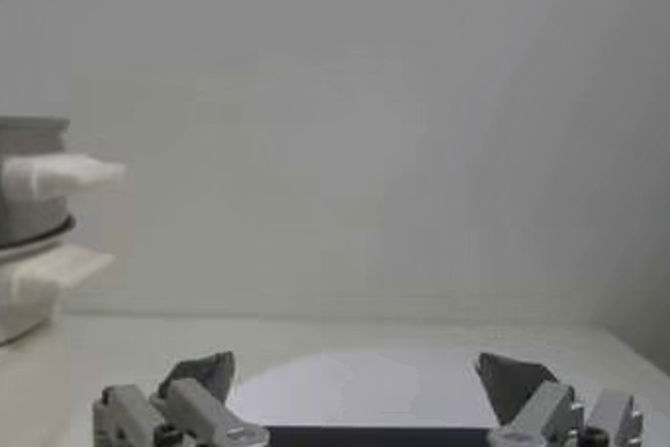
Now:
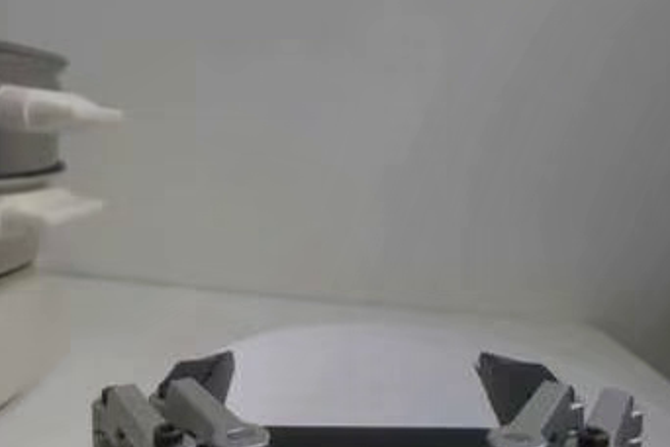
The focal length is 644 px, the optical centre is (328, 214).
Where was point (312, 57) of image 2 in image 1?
[307, 84]
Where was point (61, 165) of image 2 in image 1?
[71, 221]
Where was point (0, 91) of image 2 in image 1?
[8, 165]
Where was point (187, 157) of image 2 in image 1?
[191, 189]
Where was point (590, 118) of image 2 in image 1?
[585, 124]
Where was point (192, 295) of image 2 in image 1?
[206, 323]
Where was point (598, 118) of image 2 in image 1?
[592, 124]
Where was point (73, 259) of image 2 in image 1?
[89, 295]
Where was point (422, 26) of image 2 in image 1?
[412, 46]
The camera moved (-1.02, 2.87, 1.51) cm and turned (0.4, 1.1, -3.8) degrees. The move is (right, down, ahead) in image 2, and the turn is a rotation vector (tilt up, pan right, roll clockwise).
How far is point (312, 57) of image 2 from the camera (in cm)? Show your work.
Same point in image 1: (307, 84)
Lens distortion: small
Corrected for the turn = (307, 84) rotated by (-0.4, -1.1, 3.8) degrees = (303, 87)
Shift in y = 87 − 57 = 30 px
Pixels from centre = 87 − 214 = -127 px
Depth = (focal length × move down − pixels from centre × move ahead) / shift = (644 × 2.87 − (-127) × 1.51) / 30 = (1848.28 − (-191.77)) / 30 = 2040.05 / 30 = 68.0 cm
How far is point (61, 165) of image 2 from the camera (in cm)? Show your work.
Same point in image 1: (71, 221)
Lens distortion: small
Corrected for the turn = (71, 221) rotated by (-0.4, -1.1, 3.8) degrees = (57, 208)
Shift in y = 208 − 165 = 43 px
Pixels from centre = 208 − 214 = -6 px
Depth = (focal length × move down − pixels from centre × move ahead) / shift = (644 × 2.87 − (-6) × 1.51) / 43 = (1848.28 − (-9.06)) / 43 = 1857.34 / 43 = 43.2 cm
